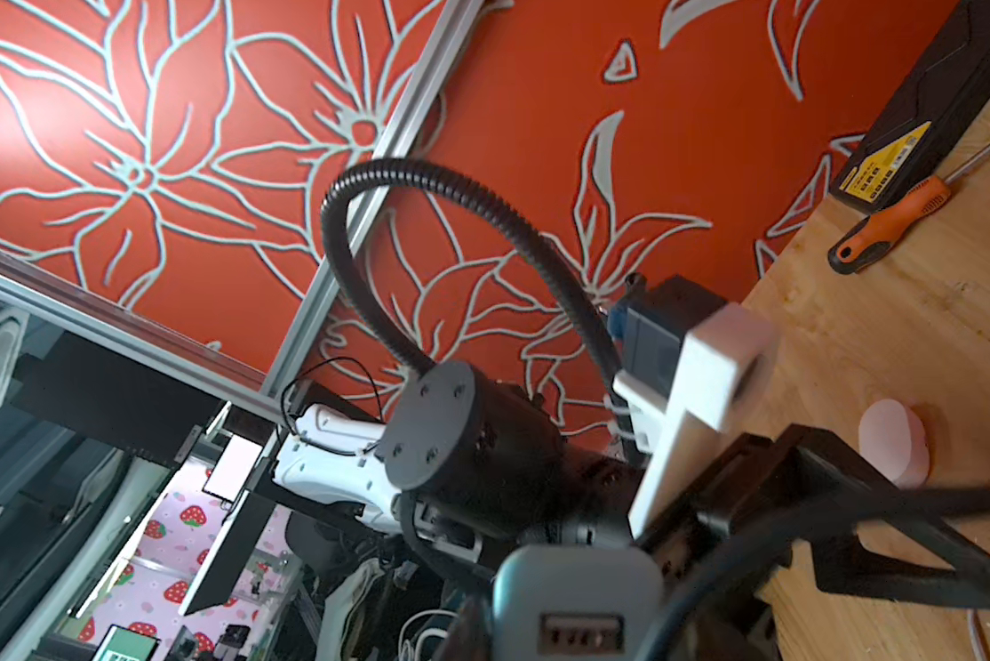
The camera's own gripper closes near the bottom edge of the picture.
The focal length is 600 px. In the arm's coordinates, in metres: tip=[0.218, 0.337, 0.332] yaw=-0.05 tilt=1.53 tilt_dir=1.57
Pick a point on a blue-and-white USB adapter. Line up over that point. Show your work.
Blue-and-white USB adapter: pixel (558, 592)
Where the gripper would land: (586, 628)
Offset right in the image ≈ 0.005 m (as if seen from straight overhead; perspective puts the point's pixel left of the landing spot)
Offset up in the image ≈ -0.001 m
Image right, in the arm's axes = (cos(yaw), sin(yaw)) = (cos(-0.05), sin(-0.05)) = (0.999, -0.050)
Image up, in the arm's axes = (-sin(yaw), cos(yaw)) = (0.050, 0.999)
Move = offset right · image right + offset up · image up = 0.005 · (0.999, -0.050) + (-0.001) · (0.050, 0.999) = (0.005, -0.001) m
Goal = tip + move = (0.218, 0.337) + (0.005, -0.001) = (0.223, 0.336) m
Distance to move = √(0.005² + (-0.001)²) = 0.005 m
Lined up before moving (within 0.02 m)? 0.005 < 0.02, so yes
